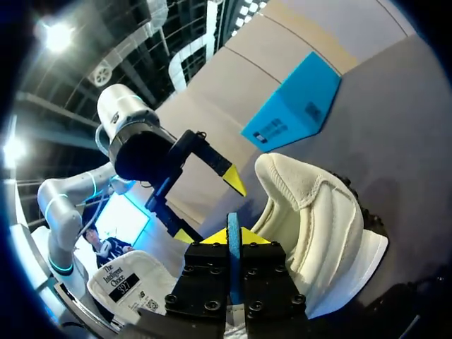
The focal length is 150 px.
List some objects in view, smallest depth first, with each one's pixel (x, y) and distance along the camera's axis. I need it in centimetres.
blue box: [299, 109], 29.9 cm
bright monitor screen: [120, 219], 148.5 cm

